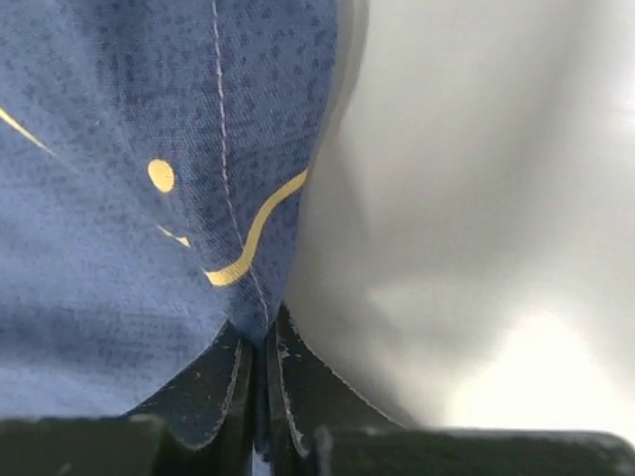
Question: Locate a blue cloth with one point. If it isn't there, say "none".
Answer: (67, 176)

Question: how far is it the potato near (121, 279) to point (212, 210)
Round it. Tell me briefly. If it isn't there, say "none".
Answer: none

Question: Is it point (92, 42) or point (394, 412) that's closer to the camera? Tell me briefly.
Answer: Looks like point (92, 42).

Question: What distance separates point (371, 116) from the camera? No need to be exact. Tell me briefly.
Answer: 99 mm.

